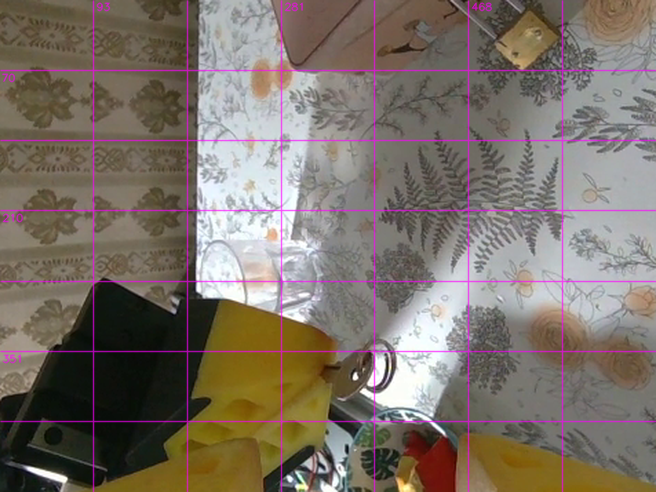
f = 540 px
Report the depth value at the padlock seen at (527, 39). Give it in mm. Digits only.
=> 307
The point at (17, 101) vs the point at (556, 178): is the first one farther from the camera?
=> Yes
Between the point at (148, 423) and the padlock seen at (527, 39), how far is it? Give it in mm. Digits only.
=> 281
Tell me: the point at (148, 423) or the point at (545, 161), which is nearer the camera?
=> point at (148, 423)
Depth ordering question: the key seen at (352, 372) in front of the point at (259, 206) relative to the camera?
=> Yes
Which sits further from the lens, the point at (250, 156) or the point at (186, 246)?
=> point at (186, 246)
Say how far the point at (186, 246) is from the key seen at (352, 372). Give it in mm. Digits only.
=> 657
